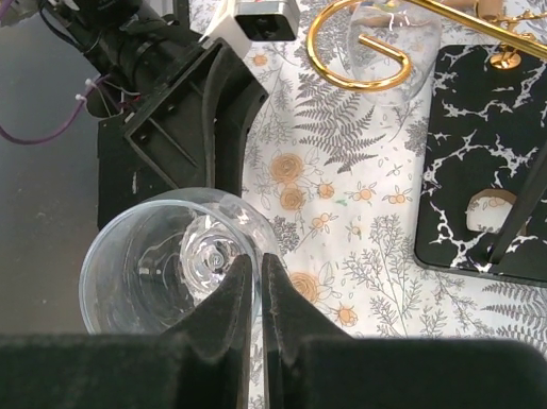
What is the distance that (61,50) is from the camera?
69.2cm

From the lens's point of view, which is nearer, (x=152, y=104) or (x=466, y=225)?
(x=152, y=104)

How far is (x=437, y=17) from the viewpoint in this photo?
335 millimetres

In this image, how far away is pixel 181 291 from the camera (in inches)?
8.11

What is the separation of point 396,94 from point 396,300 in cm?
24.3

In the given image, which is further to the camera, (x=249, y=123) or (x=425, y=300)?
(x=425, y=300)

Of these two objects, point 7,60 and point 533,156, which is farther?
point 7,60

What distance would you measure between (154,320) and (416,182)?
0.343m

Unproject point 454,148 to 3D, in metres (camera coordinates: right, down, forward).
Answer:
(0.187, -0.058, 0.436)

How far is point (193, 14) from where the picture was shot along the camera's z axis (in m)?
0.643

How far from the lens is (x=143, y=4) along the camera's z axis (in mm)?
333

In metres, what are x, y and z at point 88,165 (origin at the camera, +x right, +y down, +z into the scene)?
(-0.259, -0.055, 0.579)

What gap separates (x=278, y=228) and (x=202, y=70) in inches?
8.49

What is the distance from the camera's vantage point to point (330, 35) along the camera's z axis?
0.559m

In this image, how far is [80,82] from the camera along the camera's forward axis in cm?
64.9

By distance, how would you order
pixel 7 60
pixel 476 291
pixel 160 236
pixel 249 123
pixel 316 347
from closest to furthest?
pixel 316 347
pixel 160 236
pixel 249 123
pixel 476 291
pixel 7 60

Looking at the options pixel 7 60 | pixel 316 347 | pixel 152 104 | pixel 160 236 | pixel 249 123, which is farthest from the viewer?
pixel 7 60

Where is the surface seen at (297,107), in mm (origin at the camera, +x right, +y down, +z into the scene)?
(30, -121, 527)

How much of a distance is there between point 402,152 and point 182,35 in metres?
0.265

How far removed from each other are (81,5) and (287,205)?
279 millimetres

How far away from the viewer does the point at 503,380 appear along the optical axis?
0.032 m

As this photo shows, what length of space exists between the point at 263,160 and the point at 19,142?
38.3cm

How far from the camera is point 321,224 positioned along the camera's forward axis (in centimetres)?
45.9
